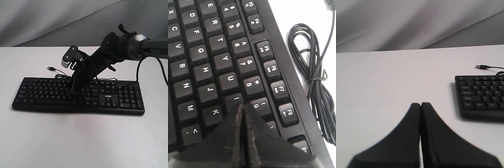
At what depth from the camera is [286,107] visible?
0.459 feet

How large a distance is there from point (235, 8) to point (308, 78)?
95 mm

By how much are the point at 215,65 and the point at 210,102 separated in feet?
0.11

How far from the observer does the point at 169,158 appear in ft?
0.43

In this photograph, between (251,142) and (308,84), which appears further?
(308,84)

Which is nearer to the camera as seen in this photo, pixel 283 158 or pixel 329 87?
pixel 283 158

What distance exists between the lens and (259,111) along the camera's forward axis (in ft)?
0.45

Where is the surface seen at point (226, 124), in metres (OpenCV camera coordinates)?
(-0.013, 0.020, 0.087)

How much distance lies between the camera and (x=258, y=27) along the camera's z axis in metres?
0.16

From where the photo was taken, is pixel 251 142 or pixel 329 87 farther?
pixel 329 87

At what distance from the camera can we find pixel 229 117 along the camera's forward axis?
95mm

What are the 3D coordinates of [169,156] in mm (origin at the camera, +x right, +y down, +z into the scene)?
(-63, 55, 132)

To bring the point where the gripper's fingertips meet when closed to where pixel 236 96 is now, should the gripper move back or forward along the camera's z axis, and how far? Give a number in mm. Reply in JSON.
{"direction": "forward", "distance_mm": 20}

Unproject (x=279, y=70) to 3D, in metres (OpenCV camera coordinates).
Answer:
(0.023, -0.012, 0.148)

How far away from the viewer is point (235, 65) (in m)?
0.15

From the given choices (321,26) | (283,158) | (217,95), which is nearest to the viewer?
(283,158)

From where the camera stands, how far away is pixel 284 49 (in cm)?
15.5

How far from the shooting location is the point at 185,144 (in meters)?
0.13

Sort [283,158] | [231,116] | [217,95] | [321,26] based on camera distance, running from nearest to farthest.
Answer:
[283,158] < [231,116] < [217,95] < [321,26]

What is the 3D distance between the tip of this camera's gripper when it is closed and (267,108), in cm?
2.8

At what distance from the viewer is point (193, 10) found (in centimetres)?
16.1

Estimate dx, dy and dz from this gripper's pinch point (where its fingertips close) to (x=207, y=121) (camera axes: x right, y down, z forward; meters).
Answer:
(-0.029, 0.001, 0.015)

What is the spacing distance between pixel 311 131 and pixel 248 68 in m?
0.07

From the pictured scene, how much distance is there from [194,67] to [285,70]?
0.08m

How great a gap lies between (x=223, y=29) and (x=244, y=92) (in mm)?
65

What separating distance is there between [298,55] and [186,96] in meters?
0.11

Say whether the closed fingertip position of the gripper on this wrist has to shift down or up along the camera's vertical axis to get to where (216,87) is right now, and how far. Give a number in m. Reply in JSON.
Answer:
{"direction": "up", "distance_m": 0.025}
